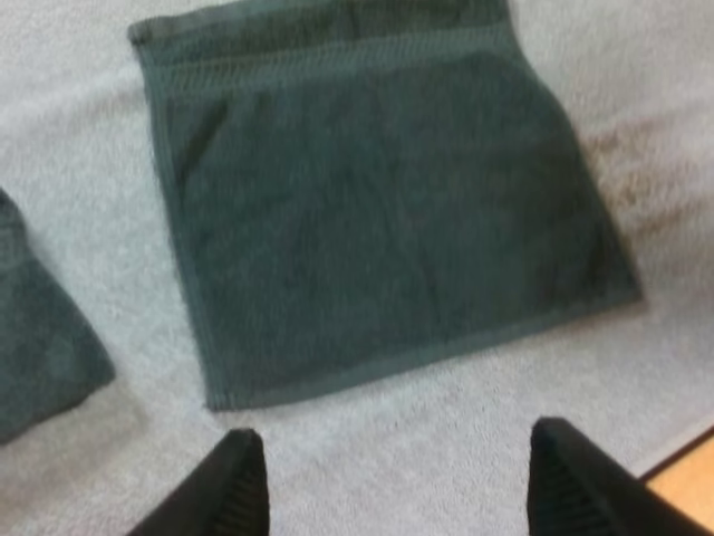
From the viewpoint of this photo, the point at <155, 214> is 42.2 cm away.
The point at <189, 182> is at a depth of 43.1 cm.
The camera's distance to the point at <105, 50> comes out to 45.1 cm.
